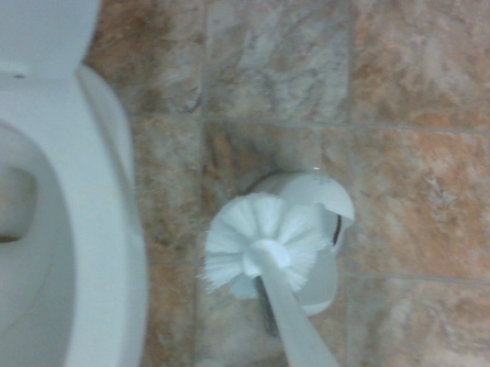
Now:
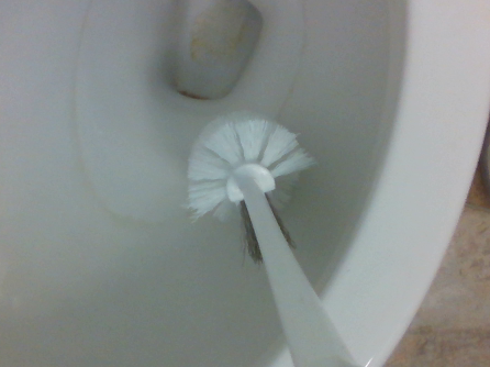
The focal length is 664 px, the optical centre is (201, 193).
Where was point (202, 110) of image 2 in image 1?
[8, 251]
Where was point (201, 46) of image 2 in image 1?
[4, 199]
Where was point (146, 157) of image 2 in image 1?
out of view
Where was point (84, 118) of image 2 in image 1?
out of view
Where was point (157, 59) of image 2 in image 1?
out of view
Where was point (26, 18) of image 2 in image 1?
out of view
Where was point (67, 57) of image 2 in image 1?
out of view
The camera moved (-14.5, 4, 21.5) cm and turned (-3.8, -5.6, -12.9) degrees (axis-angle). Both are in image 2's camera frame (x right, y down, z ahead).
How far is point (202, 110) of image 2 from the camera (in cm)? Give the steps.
Same point in image 1: (8, 251)
Lens distortion: small
Corrected for the turn = (8, 251) rotated by (3.8, 5.6, 12.9) degrees = (73, 170)
Shift in x = 73 - 202 = -129 px
Pixels from centre = 73 - 201 = -128 px
Depth = (focal length * move right - pixels from centre * move ahead) / shift = (664 * (-14.5) - (-128) * 21.5) / (-129) = (-9628 - (-2752)) / (-129) = -6876 / (-129) = 53.3 cm
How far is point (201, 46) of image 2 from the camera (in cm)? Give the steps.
Same point in image 1: (4, 199)
Lens distortion: small
Corrected for the turn = (4, 199) rotated by (3.8, 5.6, 12.9) degrees = (80, 120)
Shift in x = 80 - 201 = -121 px
Pixels from centre = 80 - 201 = -121 px
Depth = (focal length * move right - pixels from centre * move ahead) / shift = (664 * (-14.5) - (-121) * 21.5) / (-121) = (-9628 - (-2601.5)) / (-121) = -7026.5 / (-121) = 58.1 cm
